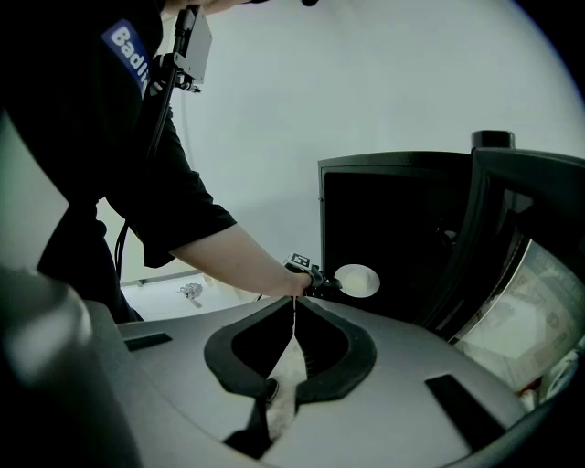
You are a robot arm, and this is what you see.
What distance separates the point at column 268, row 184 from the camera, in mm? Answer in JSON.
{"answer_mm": 662}
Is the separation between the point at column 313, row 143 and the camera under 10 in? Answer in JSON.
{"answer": false}
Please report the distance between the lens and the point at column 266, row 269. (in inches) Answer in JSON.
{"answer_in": 9.6}
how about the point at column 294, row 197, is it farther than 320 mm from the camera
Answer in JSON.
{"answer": true}
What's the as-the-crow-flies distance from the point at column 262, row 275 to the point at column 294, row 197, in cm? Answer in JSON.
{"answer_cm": 55.0}
